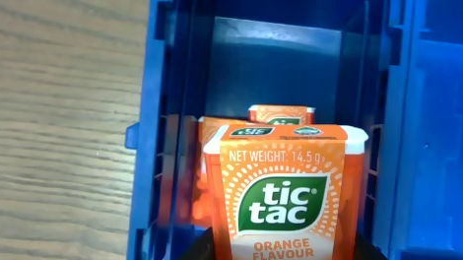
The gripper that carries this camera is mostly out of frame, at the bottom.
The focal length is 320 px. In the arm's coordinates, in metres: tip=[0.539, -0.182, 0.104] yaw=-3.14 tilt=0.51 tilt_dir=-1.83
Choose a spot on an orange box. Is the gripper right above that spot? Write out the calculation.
Orange box: pixel (286, 169)
Going straight down, the gripper lands at: (278, 249)
Error right in the picture ≈ 0.000 m
Error up in the picture ≈ 0.026 m
Picture right, in the arm's axes = (cos(yaw), sin(yaw)) = (cos(-3.14), sin(-3.14)) = (-1.000, -0.002)
Picture up, in the arm's axes = (-sin(yaw), cos(yaw)) = (0.002, -1.000)
Move = error right · picture right + error up · picture up = 0.000 · (-1.000, -0.002) + 0.026 · (0.002, -1.000) = (0.000, -0.026) m
New position = tip + move = (0.539, -0.182) + (0.000, -0.026) = (0.539, -0.208) m
Distance to move = √(0.000² + (-0.026)²) = 0.026 m
Lined up (within 0.02 m)? 0.026 ≥ 0.02, so no
